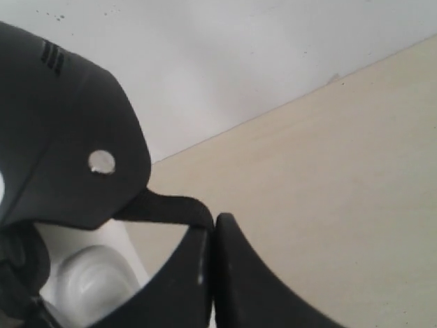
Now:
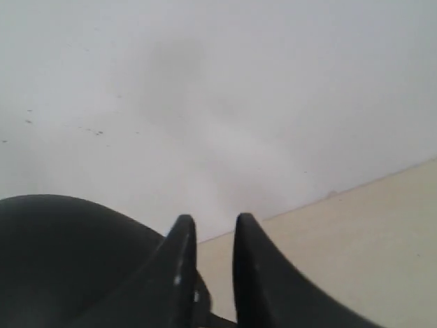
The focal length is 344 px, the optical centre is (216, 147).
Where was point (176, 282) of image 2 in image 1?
on the gripper
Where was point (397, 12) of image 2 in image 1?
out of view
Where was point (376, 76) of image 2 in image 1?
out of view
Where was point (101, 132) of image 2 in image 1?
[59, 18]
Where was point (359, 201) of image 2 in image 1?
[366, 81]
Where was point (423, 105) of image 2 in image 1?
out of view
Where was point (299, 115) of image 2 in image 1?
out of view
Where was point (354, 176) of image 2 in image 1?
[361, 52]
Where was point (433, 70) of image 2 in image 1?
out of view
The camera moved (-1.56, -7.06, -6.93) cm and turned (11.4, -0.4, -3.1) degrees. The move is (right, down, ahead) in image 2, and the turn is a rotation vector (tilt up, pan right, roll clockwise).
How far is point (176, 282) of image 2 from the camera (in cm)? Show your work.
In image 1: it moves with the camera, so can't triangulate
Depth by eye ≈ 7.5 cm
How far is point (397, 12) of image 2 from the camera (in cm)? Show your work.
In image 1: out of view, so can't triangulate
Depth by eye ≈ 39.8 cm
